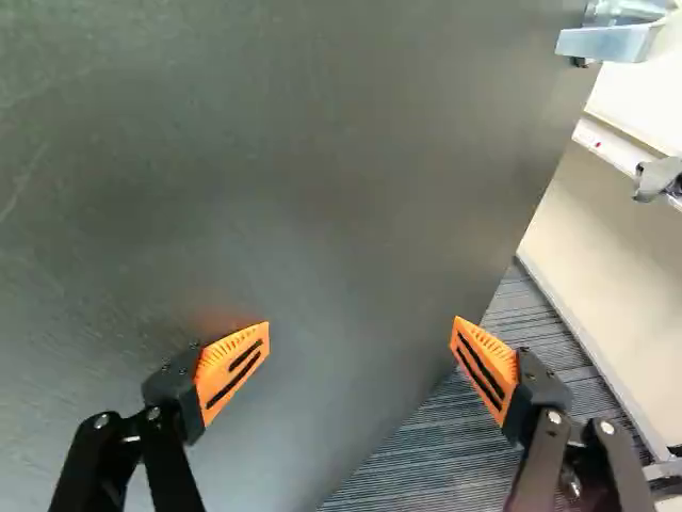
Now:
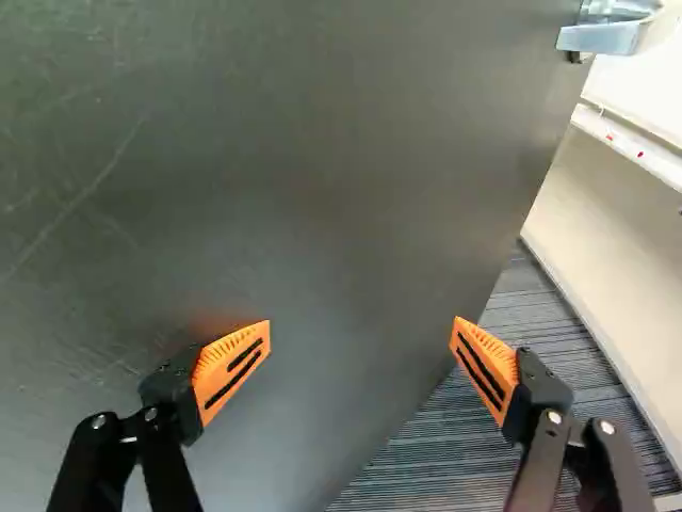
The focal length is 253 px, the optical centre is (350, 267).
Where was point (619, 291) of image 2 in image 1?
[587, 277]
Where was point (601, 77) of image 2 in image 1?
hidden
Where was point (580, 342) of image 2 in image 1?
[553, 327]
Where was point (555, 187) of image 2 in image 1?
hidden
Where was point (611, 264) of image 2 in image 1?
[578, 251]
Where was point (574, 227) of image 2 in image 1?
[545, 218]
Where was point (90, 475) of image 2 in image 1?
on the gripper
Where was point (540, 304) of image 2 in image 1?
[516, 292]
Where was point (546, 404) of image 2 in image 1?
on the gripper
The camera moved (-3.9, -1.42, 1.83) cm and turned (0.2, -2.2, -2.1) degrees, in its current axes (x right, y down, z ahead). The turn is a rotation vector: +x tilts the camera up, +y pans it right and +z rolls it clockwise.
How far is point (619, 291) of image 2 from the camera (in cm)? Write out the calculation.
Same point in image 1: (587, 277)
Lens distortion: too large to triangulate
Estimated depth ≈ 88.0 cm
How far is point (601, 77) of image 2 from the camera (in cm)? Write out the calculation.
Same point in image 1: hidden, so can't triangulate
Estimated depth ≈ 72.1 cm
